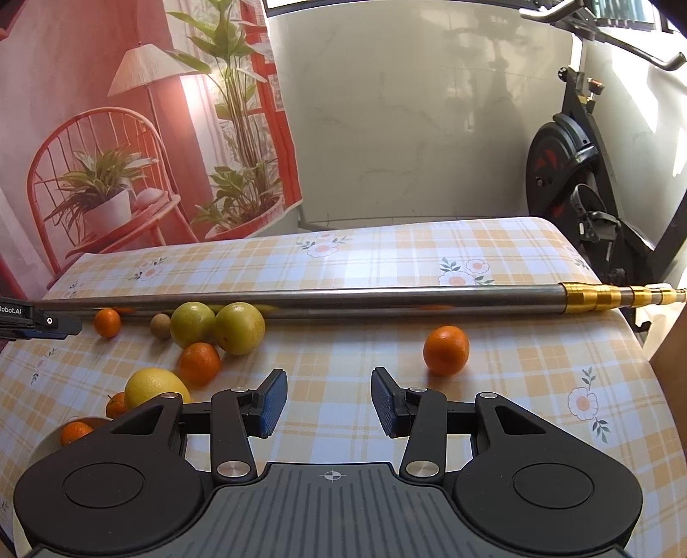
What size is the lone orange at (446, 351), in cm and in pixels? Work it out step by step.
Real size ≈ 3.9 cm
Edge pixels: (446, 325), (446, 377)
Size in the image = 377 - 325 = 52 px
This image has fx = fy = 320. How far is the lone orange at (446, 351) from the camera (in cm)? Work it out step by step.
Distance = focal length · real size / size in the image = 320 · 3.9 / 52 = 24.0 cm
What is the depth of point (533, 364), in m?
0.221
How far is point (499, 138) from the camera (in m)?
1.084
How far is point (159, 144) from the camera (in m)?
0.719
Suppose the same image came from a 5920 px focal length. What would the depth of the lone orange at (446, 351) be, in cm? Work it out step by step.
Distance = focal length · real size / size in the image = 5920 · 3.9 / 52 = 444.0 cm
